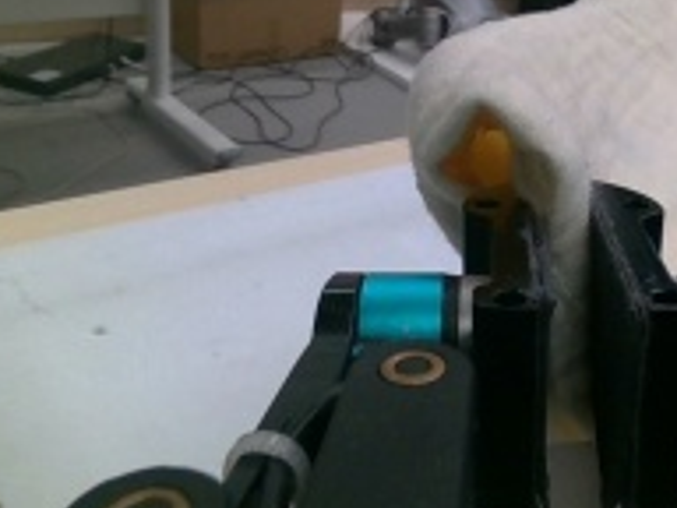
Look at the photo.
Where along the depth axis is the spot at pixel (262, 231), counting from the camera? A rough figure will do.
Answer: 491 mm
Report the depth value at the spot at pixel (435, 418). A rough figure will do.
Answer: 65 mm
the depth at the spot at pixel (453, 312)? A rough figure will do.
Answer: 85 mm
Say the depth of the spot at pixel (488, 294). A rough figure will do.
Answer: 81 mm
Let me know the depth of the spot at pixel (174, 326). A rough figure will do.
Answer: 410 mm
